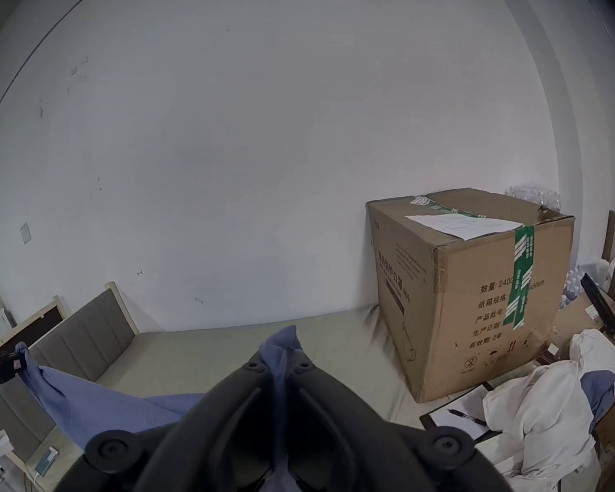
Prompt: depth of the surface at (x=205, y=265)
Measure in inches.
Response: 42 in.

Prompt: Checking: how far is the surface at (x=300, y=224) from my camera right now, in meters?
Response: Somewhere near 1.02 m.

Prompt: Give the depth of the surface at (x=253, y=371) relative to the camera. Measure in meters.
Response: Looks like 0.08 m.

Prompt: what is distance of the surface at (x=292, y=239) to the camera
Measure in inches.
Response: About 41 in from the camera.

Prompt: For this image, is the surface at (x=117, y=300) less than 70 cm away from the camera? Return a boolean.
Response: False

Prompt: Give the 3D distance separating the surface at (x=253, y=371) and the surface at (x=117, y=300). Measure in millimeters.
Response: Estimated: 1560 mm.

